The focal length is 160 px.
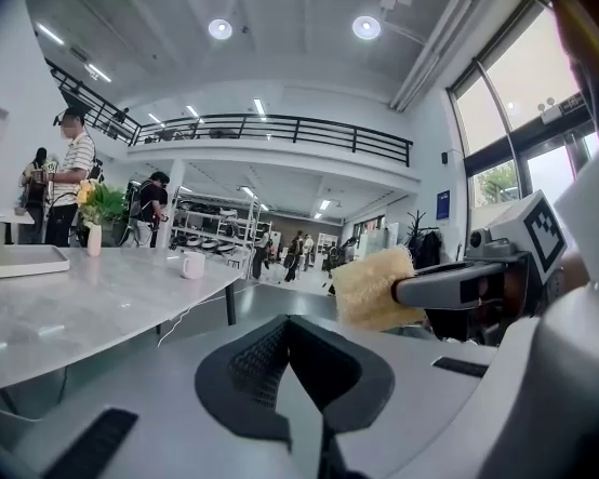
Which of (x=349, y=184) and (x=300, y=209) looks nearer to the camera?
(x=349, y=184)

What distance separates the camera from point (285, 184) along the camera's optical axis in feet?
14.240

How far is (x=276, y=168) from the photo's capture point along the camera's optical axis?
3.181 m

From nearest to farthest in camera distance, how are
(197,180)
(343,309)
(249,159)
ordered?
(343,309) < (249,159) < (197,180)

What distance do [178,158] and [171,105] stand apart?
2.169 metres

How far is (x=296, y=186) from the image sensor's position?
437.8 centimetres

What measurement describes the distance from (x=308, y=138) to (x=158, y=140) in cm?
415.2

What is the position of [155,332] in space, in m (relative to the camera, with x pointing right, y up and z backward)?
(-1.136, -0.763, -0.920)

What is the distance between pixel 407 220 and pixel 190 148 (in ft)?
16.564

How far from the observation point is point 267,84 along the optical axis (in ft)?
9.679

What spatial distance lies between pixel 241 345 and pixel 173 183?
13.949 ft

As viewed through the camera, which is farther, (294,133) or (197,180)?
(197,180)

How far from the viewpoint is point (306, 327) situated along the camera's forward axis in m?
0.091

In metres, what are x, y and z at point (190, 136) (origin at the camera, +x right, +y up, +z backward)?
(-2.684, 2.598, -3.160)

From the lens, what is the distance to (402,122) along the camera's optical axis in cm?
314.3

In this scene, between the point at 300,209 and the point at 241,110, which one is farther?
the point at 300,209

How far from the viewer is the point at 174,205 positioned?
301.2cm

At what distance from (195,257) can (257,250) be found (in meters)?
3.457

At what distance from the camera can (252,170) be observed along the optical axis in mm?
3822

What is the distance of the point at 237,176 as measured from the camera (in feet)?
13.889

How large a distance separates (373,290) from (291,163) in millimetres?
3203

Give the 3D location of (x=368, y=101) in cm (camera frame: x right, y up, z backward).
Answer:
(176.4, 338.7, -316.8)

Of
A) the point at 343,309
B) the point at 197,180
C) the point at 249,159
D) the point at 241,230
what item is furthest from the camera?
the point at 197,180
